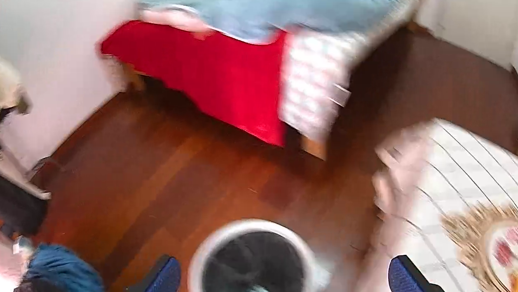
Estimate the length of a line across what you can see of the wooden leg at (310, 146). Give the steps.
Physical size ≈ 10.3 cm
Edges: (301, 144), (326, 151)
Apparent size = √((326 - 301)² + (151 - 144)²) = 26 px
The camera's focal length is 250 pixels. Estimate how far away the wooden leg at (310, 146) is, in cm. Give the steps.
Distance from the camera = focal length × physical size / apparent size = 250 × 10.3 / 26 = 99.0 cm
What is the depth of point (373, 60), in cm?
150.4
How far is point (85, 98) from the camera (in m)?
1.24
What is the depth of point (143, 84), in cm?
150.9
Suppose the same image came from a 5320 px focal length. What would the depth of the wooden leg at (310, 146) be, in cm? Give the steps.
Distance from the camera = focal length × physical size / apparent size = 5320 × 10.3 / 26 = 2107.5 cm
